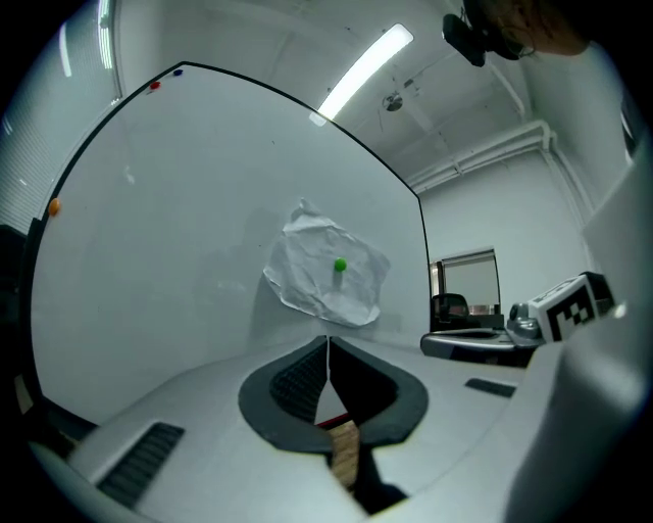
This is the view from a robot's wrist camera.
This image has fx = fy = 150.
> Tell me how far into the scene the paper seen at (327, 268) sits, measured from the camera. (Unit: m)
0.318 m
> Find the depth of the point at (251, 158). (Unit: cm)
25.8 cm
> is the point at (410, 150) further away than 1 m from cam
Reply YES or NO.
YES
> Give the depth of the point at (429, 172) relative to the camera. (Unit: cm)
184.4 cm
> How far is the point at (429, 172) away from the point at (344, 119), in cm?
145.3 cm
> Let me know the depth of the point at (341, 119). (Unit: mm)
1741 mm
